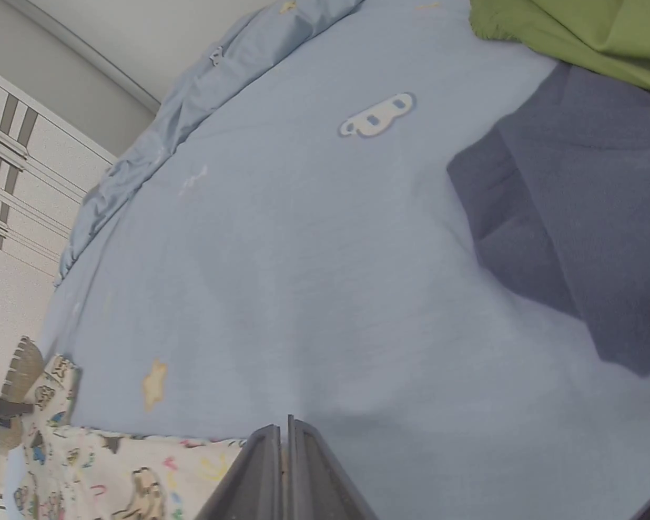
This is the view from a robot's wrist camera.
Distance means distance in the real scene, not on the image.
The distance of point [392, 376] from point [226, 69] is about 21 inches.
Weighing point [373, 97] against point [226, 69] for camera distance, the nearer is point [373, 97].
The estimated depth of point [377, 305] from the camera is 4 inches.
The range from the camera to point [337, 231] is 5 inches.
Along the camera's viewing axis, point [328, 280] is 5 inches out.
